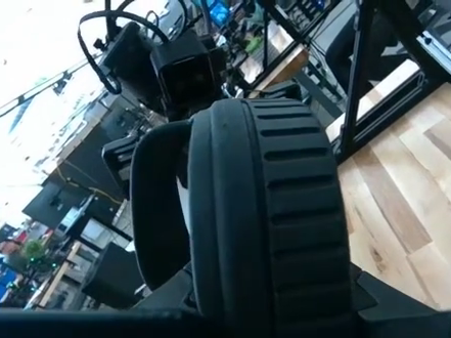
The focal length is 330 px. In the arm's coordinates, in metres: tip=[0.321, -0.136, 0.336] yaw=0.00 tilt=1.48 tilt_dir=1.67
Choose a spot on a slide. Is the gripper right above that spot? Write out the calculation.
Slide: at (266, 205)
Going straight down, the gripper lands: below the picture
Gap right in the picture: about 0.022 m
Gap up in the picture: about -0.032 m (measured in the arm's xy plane; from this camera angle, the point appears above the landing spot)
Picture right, in the arm's axes = (cos(yaw), sin(yaw)) = (cos(0.00), sin(0.00)) = (1.000, 0.000)
Picture up, in the arm's axes = (-sin(yaw), cos(yaw)) = (0.000, 1.000)
Move = gap right * picture right + gap up * picture up = 0.022 * (1.000, 0.000) + (-0.032) * (0.000, 1.000) = (0.022, -0.032) m
Goal = tip + move = (0.321, -0.136) + (0.022, -0.032) = (0.343, -0.168) m
Distance to move = sqrt(0.022^2 + (-0.032)^2) = 0.039 m
Lined up (within 0.02 m)? 0.039 >= 0.02, so no
